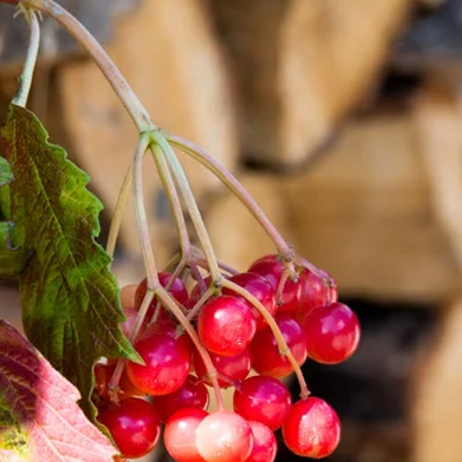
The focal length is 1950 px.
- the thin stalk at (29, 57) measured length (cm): 1.4
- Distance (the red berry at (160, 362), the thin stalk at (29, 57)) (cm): 4.9
